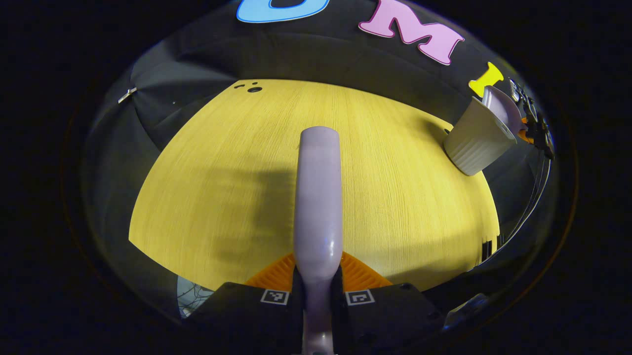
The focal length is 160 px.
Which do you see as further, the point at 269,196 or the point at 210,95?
the point at 210,95

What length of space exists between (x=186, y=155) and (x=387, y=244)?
47.1 centimetres

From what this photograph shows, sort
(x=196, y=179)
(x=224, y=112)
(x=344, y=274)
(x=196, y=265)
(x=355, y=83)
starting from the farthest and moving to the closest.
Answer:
1. (x=355, y=83)
2. (x=224, y=112)
3. (x=196, y=179)
4. (x=196, y=265)
5. (x=344, y=274)

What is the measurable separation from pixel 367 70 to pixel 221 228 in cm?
69.7

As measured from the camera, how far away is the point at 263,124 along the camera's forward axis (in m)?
0.352

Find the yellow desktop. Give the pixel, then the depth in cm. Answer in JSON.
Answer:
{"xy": [222, 173], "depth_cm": 26.4}

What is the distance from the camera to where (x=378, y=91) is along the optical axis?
20.87 inches

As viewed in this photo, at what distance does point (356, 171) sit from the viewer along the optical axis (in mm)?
306

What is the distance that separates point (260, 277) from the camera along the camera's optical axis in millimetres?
86

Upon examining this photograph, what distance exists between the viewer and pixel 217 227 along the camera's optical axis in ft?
0.687

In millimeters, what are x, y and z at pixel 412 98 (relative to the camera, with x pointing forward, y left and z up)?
(512, -421, 412)

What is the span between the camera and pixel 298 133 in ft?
1.126

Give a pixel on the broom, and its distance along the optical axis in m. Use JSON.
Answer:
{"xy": [317, 197], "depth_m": 0.118}

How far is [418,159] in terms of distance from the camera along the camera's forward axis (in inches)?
14.10

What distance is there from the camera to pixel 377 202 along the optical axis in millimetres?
274

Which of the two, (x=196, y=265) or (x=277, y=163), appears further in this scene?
(x=277, y=163)

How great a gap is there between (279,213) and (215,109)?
43.7 centimetres

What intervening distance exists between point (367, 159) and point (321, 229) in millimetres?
260

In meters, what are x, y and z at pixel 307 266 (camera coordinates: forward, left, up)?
(0.099, 0.007, -0.070)
